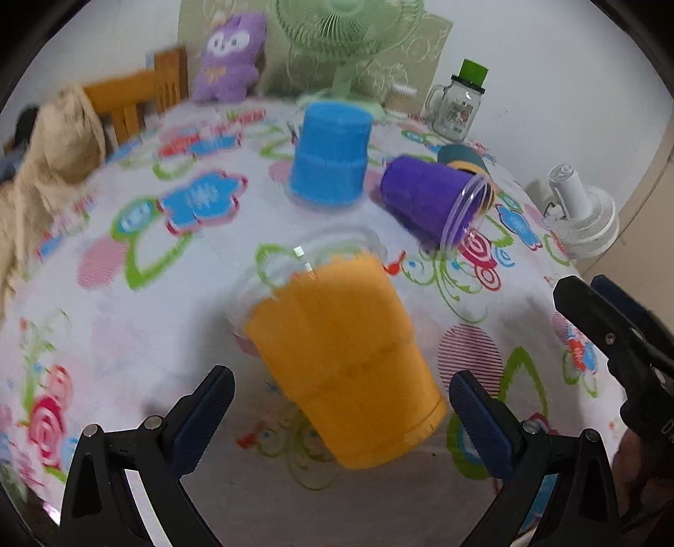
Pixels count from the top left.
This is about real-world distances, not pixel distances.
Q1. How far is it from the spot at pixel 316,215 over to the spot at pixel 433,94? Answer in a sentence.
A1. The spot at pixel 316,215 and the spot at pixel 433,94 are 0.50 m apart.

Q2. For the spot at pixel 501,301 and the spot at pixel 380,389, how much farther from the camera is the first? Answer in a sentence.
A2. The additional distance from the camera to the spot at pixel 501,301, beyond the spot at pixel 380,389, is 0.11 m.

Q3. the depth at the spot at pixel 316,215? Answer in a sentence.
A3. The photo places the spot at pixel 316,215 at a depth of 0.21 m.

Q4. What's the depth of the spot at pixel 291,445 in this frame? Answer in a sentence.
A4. From the lens, the spot at pixel 291,445 is about 0.11 m away.

